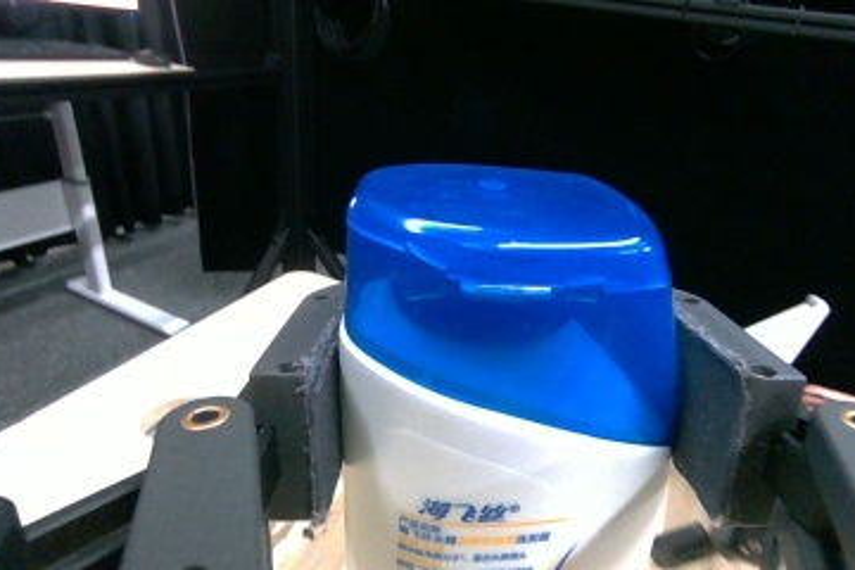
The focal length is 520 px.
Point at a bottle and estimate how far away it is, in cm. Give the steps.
Location: (485, 499)
Edges: (340, 366), (678, 366)
Size in the image = 678 − 340 = 338 px
Real size ≈ 5.2 cm
Depth = focal length × real size ÷ size in the image = 520 × 5.2 ÷ 338 = 8.0 cm
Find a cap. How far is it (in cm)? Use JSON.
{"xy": [509, 295], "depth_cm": 6.7}
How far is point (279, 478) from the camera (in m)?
0.072
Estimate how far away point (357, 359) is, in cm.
7.6
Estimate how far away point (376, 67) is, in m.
1.285
